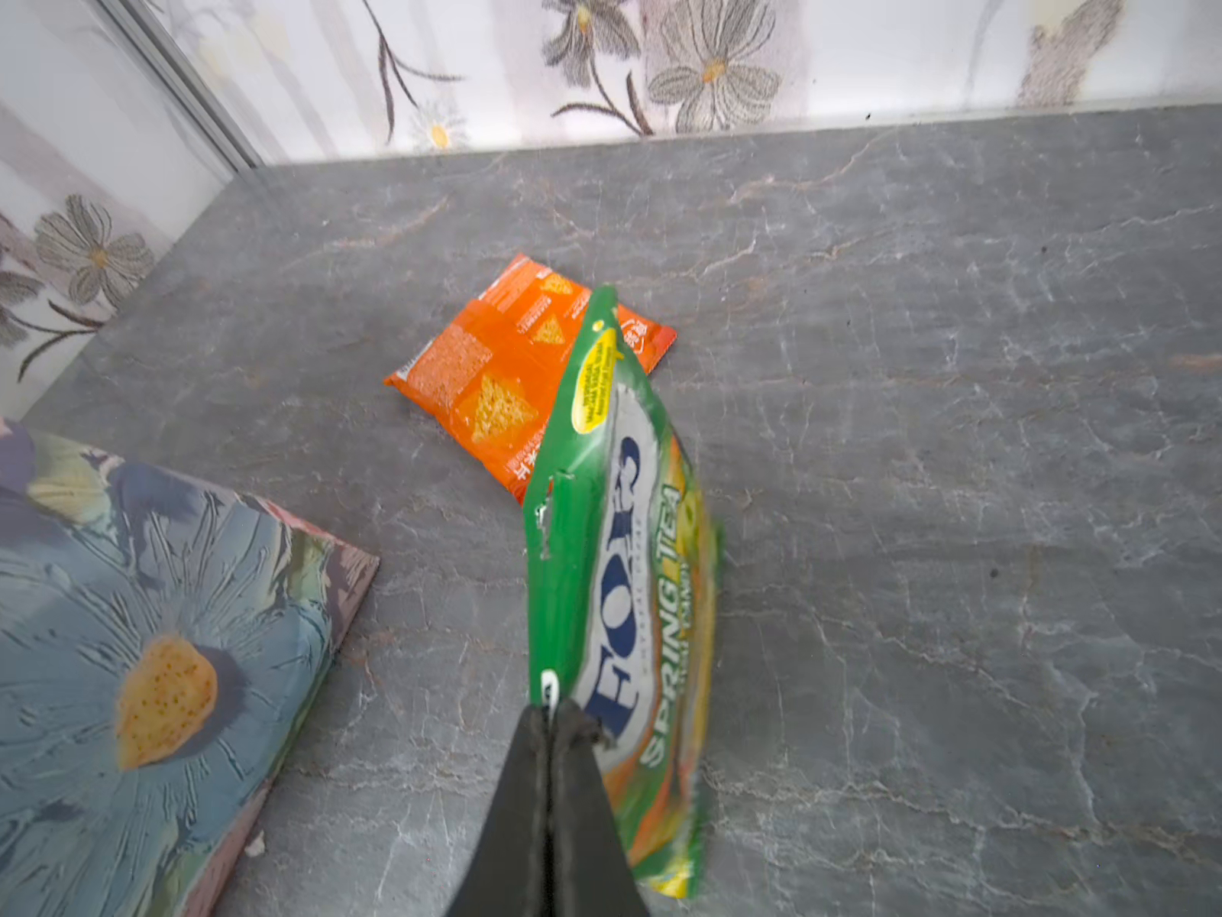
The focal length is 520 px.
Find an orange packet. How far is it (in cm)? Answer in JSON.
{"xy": [511, 373], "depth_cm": 31.7}
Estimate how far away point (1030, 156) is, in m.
0.306
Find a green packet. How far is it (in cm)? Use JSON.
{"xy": [629, 556], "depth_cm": 11.7}
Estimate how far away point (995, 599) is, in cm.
20.6
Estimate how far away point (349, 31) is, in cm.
49.8
